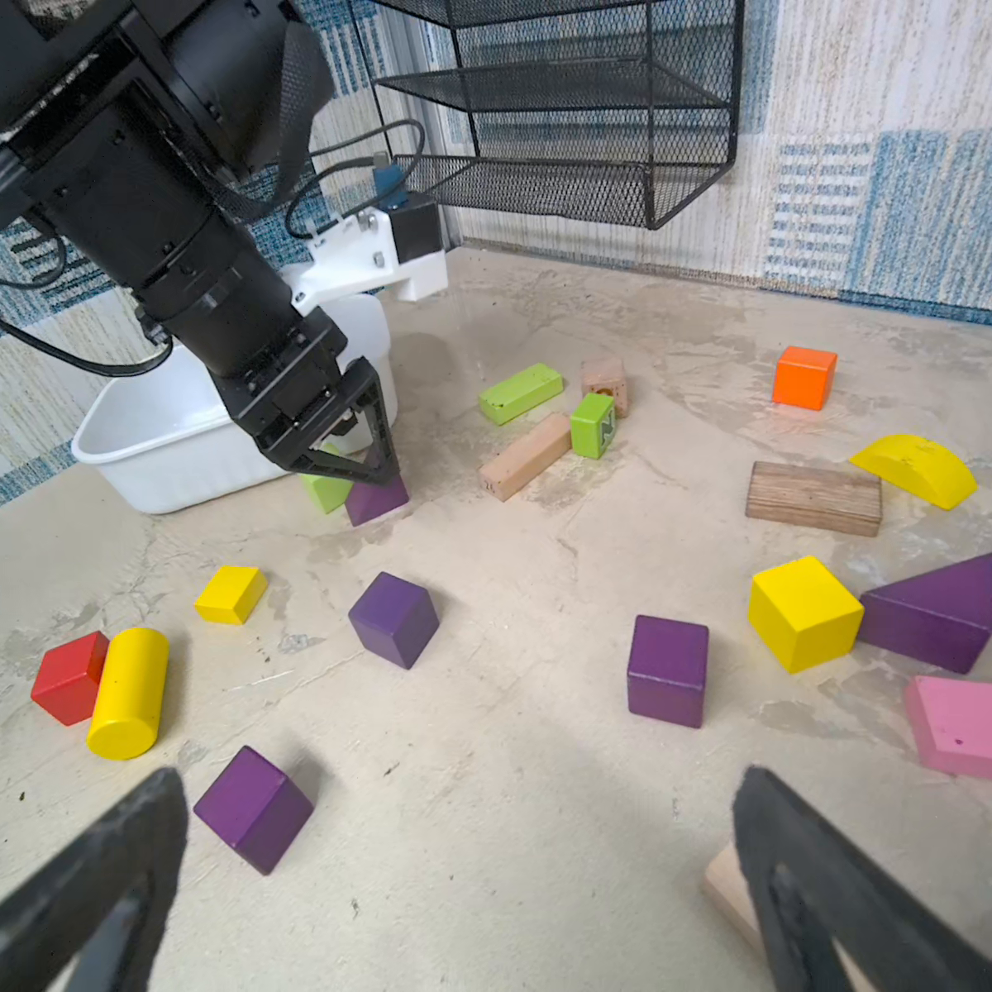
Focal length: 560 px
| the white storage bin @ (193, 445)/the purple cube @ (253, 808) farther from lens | The white storage bin. |
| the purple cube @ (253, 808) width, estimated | 1.6 inches. |
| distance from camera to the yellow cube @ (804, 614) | 9.0 inches. |
